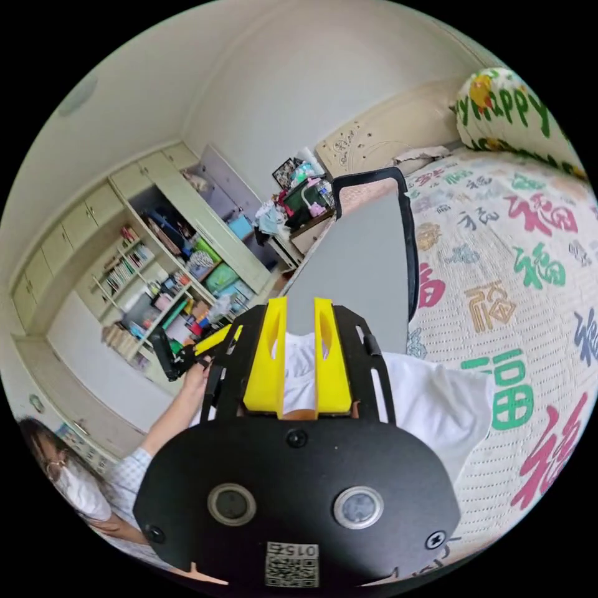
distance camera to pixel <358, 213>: 95.9 centimetres
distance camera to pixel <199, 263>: 211.0 centimetres
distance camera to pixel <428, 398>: 16.9 centimetres
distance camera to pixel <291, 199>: 170.1 centimetres
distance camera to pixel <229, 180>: 220.6 centimetres
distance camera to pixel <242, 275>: 243.8 centimetres
